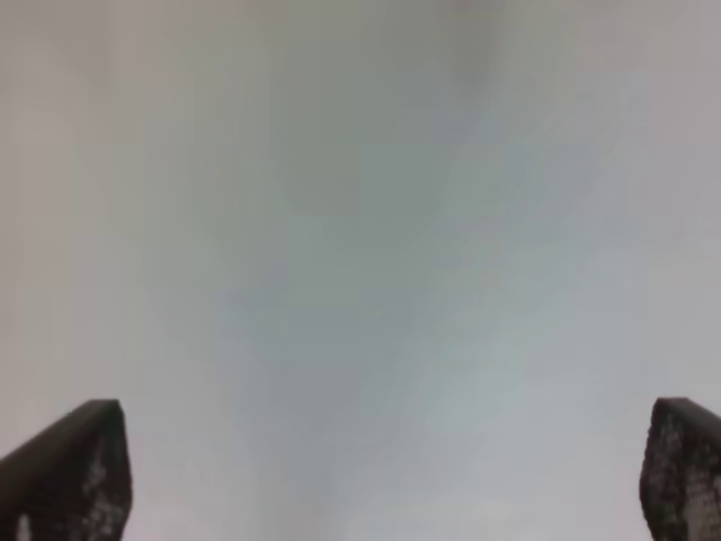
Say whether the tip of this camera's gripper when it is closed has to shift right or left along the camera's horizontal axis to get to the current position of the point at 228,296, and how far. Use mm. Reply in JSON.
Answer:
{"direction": "left", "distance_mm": 47}

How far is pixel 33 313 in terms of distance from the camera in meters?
0.226

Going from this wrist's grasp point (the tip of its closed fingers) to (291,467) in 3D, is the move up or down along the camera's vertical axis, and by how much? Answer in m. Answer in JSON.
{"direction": "down", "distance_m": 0.038}

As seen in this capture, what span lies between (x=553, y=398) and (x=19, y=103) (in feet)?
0.627

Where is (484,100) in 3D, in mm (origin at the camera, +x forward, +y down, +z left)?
(194, -49, -36)

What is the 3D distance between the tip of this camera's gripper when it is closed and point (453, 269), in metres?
0.103

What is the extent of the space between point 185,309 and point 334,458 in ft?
0.244

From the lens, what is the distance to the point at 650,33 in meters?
0.185

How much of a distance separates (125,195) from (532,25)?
12.9 cm

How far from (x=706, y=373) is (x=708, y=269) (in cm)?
3.7

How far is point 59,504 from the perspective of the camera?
0.098 meters

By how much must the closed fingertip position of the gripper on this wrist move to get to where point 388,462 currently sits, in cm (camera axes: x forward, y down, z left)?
(12.2, 3.6, -0.6)

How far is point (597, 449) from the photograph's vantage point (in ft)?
0.774

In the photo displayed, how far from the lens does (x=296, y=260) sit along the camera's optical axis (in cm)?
21.5

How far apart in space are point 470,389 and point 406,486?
4.5 centimetres

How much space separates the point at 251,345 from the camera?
8.94 inches

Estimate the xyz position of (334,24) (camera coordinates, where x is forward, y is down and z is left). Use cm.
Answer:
(18.9, -6.9, 0.7)

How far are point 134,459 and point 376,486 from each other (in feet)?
0.287

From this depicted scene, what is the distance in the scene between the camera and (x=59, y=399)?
0.238m

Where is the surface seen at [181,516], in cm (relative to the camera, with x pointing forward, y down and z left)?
(25.3, 8.9, 6.5)

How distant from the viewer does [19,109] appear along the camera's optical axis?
20.3cm

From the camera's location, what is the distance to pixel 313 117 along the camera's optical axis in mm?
199
